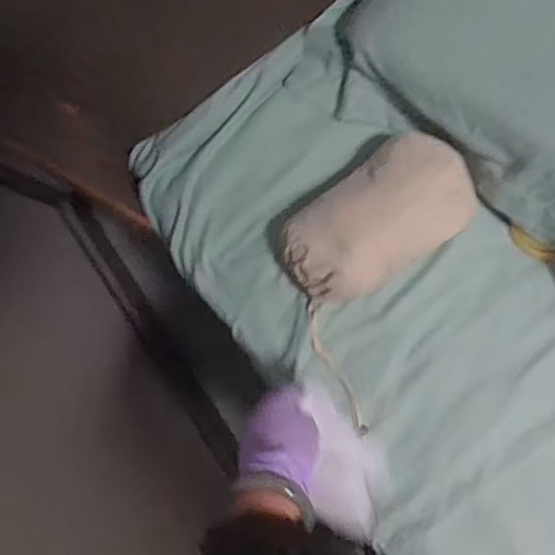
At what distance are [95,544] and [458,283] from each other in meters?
0.65

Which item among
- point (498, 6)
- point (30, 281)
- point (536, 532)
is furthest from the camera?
point (30, 281)

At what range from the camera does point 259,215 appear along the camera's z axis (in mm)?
698

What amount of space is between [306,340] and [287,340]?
0.094 ft

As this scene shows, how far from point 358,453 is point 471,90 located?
39.6 cm

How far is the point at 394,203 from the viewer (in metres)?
0.58

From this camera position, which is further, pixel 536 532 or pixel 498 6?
pixel 536 532

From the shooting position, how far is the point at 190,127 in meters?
0.68

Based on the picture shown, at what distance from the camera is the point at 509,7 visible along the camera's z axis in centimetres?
54.6

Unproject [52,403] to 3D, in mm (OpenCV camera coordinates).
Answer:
(-334, 187, 847)

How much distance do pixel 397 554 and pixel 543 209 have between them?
40.9cm

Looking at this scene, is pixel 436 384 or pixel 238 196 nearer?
pixel 436 384

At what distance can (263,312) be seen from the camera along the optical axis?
67.5 centimetres

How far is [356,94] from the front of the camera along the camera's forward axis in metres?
0.65

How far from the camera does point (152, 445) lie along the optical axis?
995mm

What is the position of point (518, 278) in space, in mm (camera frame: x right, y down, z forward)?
(263, 1, 623)

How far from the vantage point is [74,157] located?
0.65 meters

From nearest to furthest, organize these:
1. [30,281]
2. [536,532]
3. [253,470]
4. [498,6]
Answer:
[253,470] < [498,6] < [536,532] < [30,281]

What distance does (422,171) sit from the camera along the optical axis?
22.85 inches

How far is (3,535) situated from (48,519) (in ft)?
0.27

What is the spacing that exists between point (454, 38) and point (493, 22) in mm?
38

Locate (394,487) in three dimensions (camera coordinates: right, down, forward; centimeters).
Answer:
(13.0, 23.2, 63.0)

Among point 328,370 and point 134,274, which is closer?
point 328,370
